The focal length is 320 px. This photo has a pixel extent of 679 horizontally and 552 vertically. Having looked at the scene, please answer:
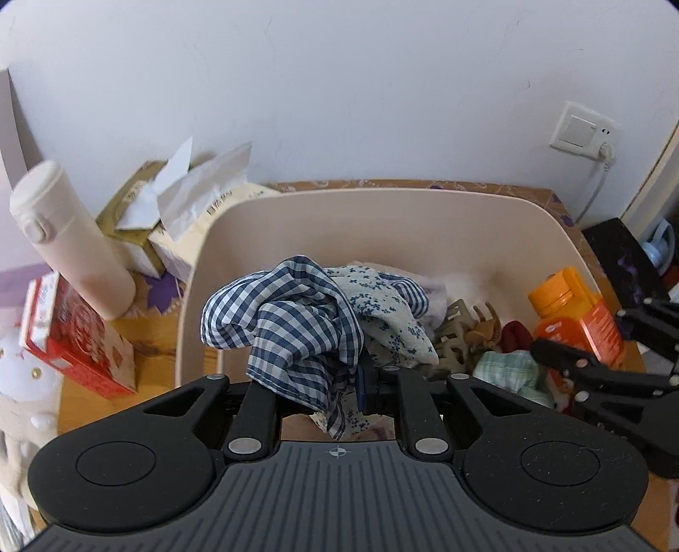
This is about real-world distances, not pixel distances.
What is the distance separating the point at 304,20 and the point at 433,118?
0.681ft

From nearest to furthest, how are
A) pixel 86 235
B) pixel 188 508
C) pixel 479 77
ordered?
pixel 188 508
pixel 86 235
pixel 479 77

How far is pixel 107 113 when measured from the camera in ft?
0.922

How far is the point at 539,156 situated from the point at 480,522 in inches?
21.05

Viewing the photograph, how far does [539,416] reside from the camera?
63 mm

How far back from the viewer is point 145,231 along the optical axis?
0.916 feet

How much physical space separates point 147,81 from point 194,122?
0.299 ft

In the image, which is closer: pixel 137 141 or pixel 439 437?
pixel 439 437

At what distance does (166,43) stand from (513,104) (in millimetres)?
445

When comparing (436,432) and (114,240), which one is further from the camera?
(114,240)

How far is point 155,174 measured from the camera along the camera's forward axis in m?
0.327

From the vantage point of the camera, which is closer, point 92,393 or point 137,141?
point 92,393

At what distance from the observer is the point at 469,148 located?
402mm

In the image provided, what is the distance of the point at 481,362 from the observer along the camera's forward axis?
20.1cm

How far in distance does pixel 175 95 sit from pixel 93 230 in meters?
0.196

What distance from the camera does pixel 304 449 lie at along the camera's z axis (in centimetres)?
6.3

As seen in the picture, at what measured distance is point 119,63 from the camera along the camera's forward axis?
0.230 m

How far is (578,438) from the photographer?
2.06 inches

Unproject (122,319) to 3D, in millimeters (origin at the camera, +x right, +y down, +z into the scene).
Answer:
(-248, 37, 291)

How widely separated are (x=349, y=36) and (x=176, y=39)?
19.5cm

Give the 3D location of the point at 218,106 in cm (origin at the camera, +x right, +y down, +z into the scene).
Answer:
(-15.2, -22.1, 32.0)

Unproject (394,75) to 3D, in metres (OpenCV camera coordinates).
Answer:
(0.061, -0.248, 0.308)

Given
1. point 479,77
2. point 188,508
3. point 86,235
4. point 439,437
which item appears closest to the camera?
point 188,508
